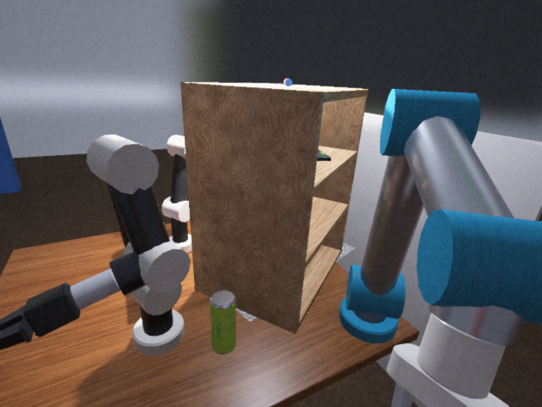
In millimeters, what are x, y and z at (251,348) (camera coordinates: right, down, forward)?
(-44, 321, 653)

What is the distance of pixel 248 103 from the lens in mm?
551

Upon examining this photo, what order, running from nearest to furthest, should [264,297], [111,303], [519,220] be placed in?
[519,220] → [264,297] → [111,303]

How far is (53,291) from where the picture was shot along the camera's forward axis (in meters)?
0.46

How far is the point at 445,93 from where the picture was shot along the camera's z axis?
437 millimetres

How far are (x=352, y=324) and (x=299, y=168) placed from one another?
0.40 m

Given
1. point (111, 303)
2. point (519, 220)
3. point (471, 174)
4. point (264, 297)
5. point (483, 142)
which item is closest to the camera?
point (519, 220)

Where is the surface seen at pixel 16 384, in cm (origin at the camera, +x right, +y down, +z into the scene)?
(-47.9, 34.1, 55.5)

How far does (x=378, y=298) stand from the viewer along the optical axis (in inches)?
25.65

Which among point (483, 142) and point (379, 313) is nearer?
point (379, 313)

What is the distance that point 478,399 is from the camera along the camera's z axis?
0.30 metres

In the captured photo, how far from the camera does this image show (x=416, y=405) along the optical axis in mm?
1220

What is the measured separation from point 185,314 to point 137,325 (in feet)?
0.38

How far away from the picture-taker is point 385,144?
0.47 m

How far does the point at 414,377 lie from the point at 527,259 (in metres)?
0.17

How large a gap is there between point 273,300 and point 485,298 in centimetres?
47.5

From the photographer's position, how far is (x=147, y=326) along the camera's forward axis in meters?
0.62

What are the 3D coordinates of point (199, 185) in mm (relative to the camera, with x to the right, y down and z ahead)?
(-165, -42, 679)

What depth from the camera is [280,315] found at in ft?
2.28

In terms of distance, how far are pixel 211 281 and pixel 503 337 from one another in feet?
2.05

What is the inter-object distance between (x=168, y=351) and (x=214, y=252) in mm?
233

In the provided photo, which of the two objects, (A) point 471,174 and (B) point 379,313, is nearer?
(A) point 471,174
